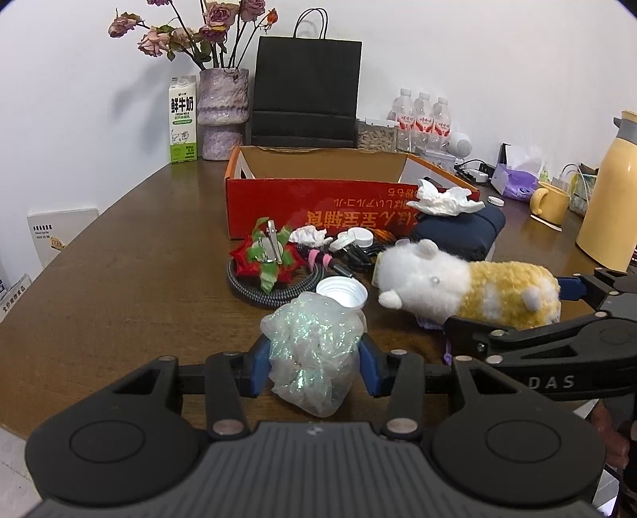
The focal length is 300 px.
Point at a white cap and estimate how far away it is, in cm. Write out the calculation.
Pixel: (342, 291)
Edge pixels: (322, 279), (366, 300)
Apparent size = √((366 - 322)² + (300 - 279)²) = 49 px
True size ≈ 4.1 cm
Distance = focal length × true size / apparent size = 300 × 4.1 / 49 = 25.1 cm
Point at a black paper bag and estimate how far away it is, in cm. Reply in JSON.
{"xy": [307, 92], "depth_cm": 63.8}
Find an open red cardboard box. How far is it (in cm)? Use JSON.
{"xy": [319, 195], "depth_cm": 32.1}
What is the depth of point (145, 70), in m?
0.63
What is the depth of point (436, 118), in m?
0.76
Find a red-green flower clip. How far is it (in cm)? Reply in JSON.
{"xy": [267, 255], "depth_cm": 25.0}
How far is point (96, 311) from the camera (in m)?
0.21
